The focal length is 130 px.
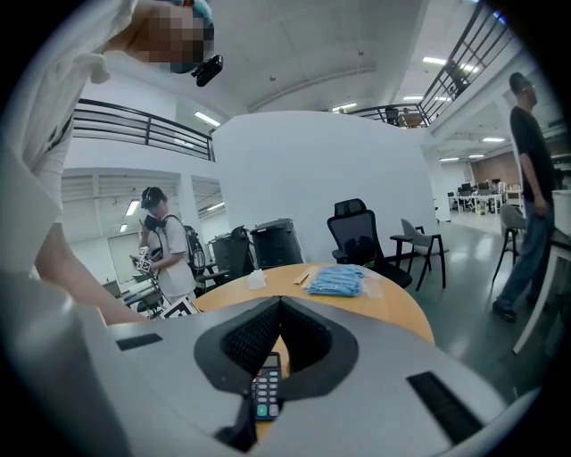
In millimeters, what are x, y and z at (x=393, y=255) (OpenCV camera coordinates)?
(1810, 392, 1793)

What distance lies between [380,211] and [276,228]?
1619 mm

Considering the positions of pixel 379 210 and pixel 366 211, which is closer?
pixel 366 211

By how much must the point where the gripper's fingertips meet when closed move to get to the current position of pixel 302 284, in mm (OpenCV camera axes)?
(103, 201, 512)

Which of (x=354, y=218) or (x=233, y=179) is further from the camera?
(x=233, y=179)

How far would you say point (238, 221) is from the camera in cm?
268.1

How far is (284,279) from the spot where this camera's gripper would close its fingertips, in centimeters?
64.6

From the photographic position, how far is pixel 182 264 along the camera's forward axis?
889mm

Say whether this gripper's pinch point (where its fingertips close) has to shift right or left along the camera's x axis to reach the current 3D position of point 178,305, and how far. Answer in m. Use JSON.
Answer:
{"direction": "left", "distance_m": 0.199}

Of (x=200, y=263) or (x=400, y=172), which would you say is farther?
(x=400, y=172)

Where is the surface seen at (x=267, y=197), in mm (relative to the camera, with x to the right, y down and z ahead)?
(-267, -611, 2383)

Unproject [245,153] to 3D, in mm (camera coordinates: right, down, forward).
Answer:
(-716, -1537, 2406)

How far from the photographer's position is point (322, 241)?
215.8 centimetres

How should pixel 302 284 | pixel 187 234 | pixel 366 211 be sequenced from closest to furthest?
pixel 302 284
pixel 187 234
pixel 366 211

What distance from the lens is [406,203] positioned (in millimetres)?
1626

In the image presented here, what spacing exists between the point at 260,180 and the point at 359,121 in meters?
2.003

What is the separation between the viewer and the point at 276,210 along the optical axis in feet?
7.736

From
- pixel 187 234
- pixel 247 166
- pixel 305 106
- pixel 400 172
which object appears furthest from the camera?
pixel 305 106

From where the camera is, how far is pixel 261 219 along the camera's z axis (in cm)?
248.0

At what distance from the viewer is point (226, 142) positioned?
8.349ft

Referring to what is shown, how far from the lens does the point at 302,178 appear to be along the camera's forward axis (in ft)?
6.983

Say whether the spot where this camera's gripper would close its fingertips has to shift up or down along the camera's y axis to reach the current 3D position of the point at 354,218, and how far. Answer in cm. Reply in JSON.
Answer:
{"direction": "up", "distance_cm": 19.3}

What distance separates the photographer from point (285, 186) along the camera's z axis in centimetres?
223.6

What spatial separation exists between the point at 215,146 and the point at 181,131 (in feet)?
2.902

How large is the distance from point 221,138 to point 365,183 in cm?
309.6

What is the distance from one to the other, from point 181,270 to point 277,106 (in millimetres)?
6429

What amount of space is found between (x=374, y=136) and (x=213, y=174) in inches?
123.26
